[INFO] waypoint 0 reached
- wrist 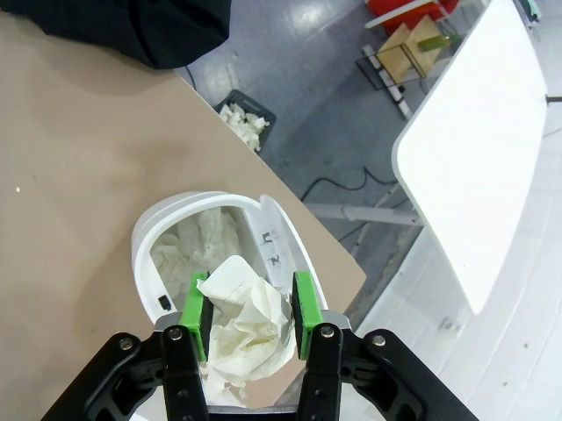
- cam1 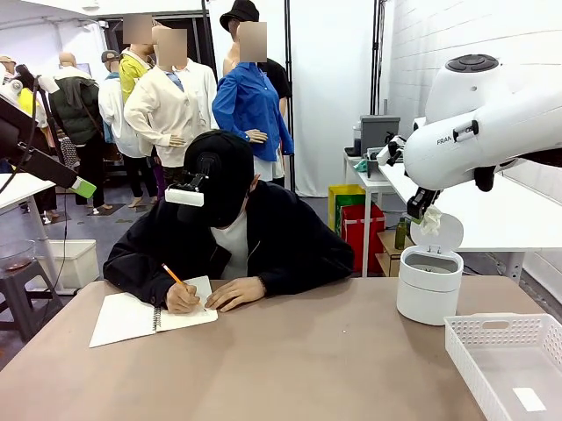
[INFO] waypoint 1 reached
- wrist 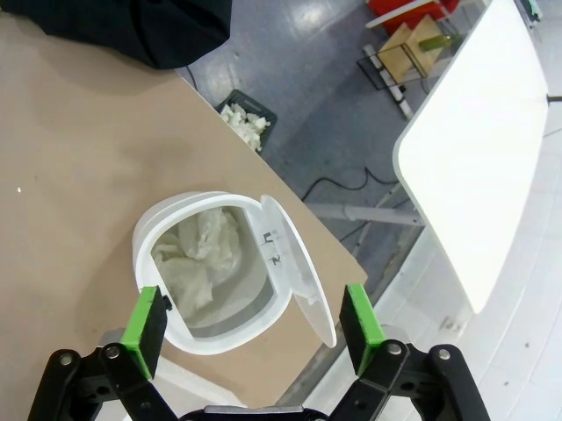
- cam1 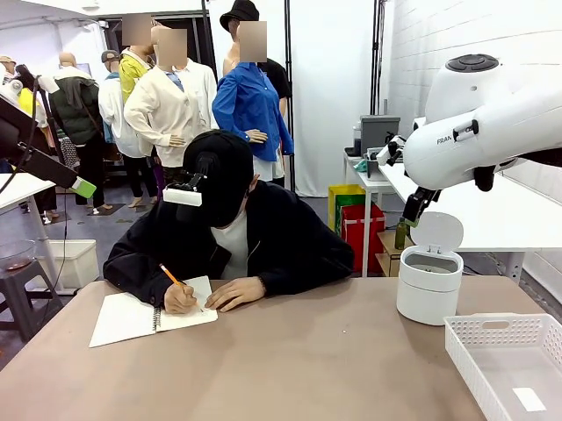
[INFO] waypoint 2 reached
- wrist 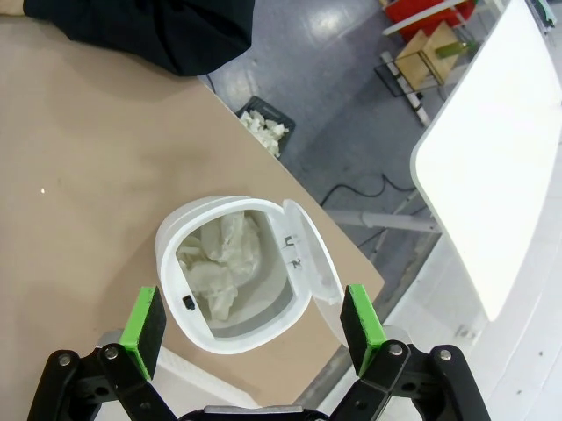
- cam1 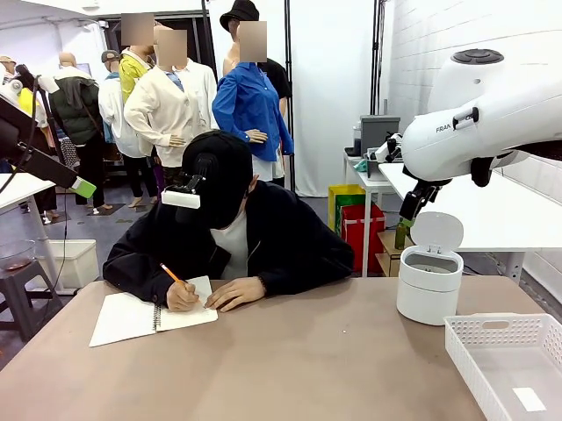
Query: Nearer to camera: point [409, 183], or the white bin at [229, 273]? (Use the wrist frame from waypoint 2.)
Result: the white bin at [229, 273]
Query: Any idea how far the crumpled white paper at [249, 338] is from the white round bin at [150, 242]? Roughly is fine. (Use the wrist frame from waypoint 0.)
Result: roughly 5 inches
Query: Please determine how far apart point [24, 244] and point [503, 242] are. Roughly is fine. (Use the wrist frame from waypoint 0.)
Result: roughly 43 inches
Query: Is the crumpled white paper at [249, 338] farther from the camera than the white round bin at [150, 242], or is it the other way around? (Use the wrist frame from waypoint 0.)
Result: the white round bin
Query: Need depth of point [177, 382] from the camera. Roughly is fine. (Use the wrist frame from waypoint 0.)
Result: roughly 3 inches
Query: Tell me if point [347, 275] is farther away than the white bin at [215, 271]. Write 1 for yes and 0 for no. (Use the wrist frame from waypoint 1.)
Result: 1
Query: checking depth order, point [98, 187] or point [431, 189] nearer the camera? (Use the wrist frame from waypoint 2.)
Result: point [98, 187]
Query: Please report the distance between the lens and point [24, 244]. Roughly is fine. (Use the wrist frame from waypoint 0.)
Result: roughly 11 inches
